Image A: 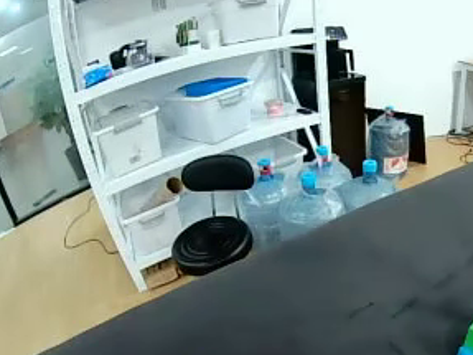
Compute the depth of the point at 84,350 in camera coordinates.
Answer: approx. 41cm
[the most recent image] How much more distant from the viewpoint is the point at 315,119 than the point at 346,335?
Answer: approx. 133cm
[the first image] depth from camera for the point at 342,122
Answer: approx. 190cm
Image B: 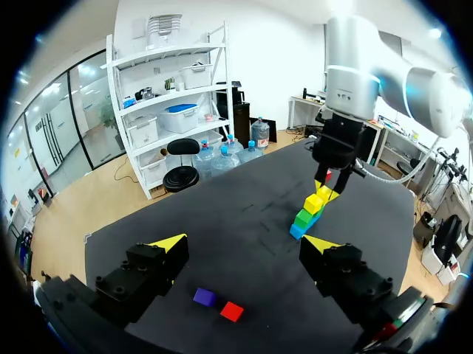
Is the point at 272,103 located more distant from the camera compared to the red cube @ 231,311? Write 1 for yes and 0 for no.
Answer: 1
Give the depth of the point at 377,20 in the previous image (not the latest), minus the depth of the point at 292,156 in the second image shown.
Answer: 142cm
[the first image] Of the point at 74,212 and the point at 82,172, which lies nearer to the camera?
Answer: the point at 74,212
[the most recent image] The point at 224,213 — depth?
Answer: approx. 41cm
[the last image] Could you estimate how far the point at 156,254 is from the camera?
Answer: approx. 6cm
